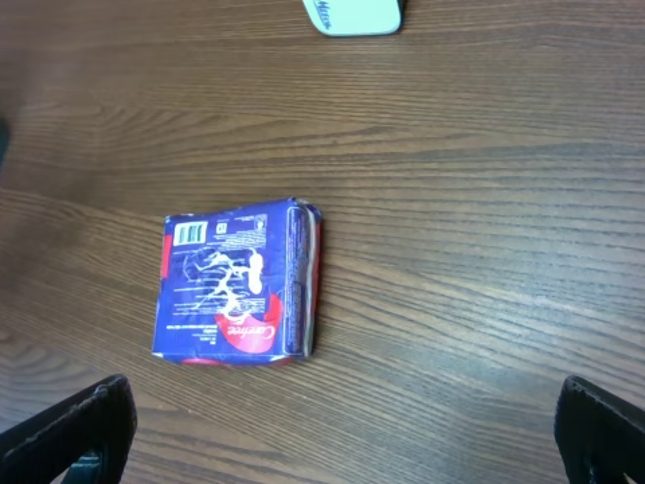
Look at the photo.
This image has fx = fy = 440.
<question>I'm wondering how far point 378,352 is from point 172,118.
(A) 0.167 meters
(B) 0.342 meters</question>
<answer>(B) 0.342 meters</answer>
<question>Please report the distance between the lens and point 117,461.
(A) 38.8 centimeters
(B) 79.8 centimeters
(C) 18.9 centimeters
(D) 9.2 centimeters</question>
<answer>(D) 9.2 centimeters</answer>
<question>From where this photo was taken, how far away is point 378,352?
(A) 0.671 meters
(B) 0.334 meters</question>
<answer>(B) 0.334 meters</answer>
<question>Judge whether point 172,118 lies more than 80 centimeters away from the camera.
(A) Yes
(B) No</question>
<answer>(B) No</answer>
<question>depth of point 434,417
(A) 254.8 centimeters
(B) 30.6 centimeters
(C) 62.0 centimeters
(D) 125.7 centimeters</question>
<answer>(B) 30.6 centimeters</answer>
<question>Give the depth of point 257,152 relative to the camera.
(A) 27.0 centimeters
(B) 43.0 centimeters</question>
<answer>(B) 43.0 centimeters</answer>
